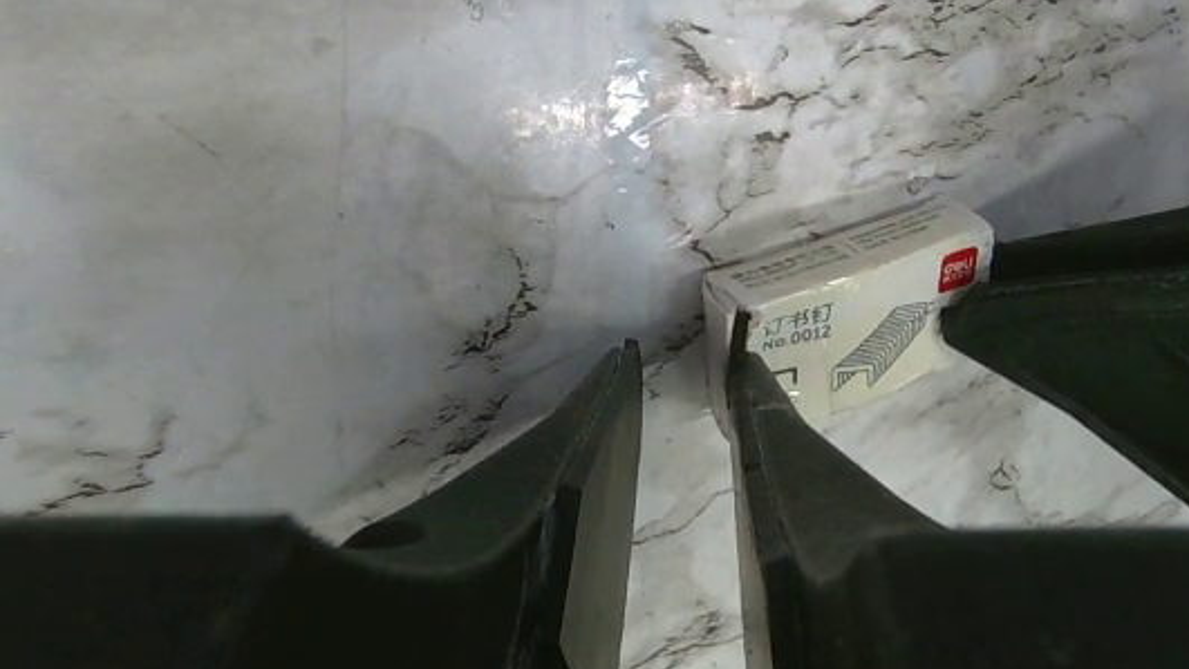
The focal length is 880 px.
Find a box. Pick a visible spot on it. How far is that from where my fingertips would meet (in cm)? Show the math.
Where the fingertips would meet: pixel (684, 369), depth ≈ 14.9 cm
Box: pixel (843, 305), depth ≈ 15.3 cm
Ahead = object depth - fingertip depth = 15.3 - 14.9 = 0.4 cm
Right of the fingertips ≈ 2.7 cm
Down from the fingertips ≈ -1.1 cm
Distance = sqrt(ahead^2 + right^2 + down^2) = sqrt(0.4^2 + 2.7^2 + (-1.1)^2) = 2.9 cm
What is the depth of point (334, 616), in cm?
3.9
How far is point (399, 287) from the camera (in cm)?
12.8
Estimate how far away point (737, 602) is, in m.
0.20
